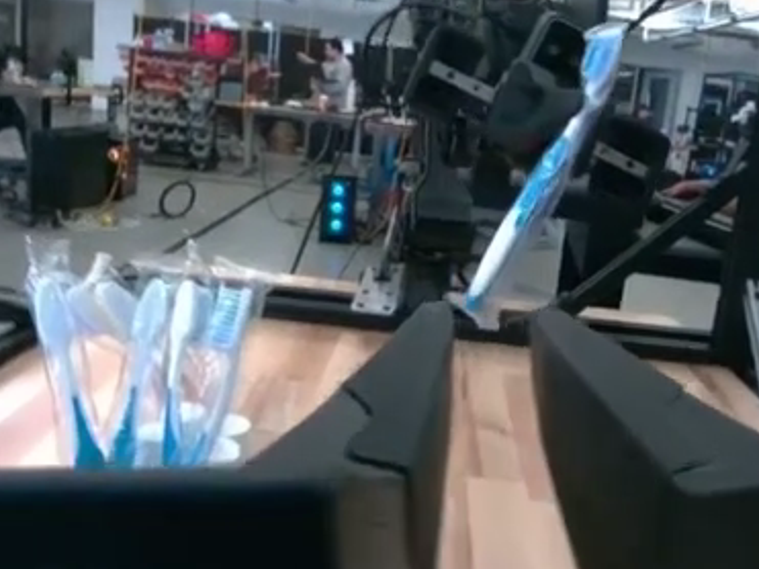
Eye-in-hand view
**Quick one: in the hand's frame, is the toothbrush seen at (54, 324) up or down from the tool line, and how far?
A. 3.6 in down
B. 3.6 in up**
A

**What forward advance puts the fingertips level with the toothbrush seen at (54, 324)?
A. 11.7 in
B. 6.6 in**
B

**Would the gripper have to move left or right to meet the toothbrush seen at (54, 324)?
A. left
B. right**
A

